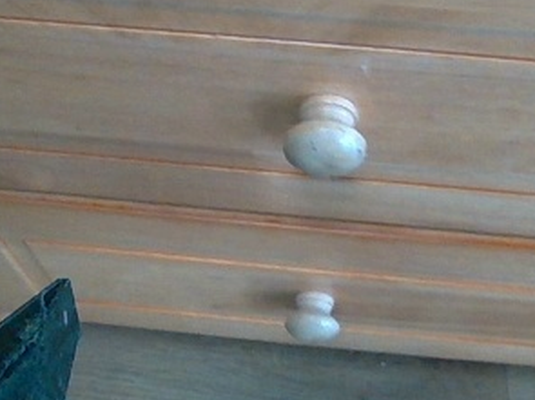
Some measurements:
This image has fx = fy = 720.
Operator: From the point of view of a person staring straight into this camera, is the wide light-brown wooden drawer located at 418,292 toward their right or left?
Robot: Left
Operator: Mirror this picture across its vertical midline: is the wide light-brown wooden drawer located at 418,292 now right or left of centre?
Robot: Left
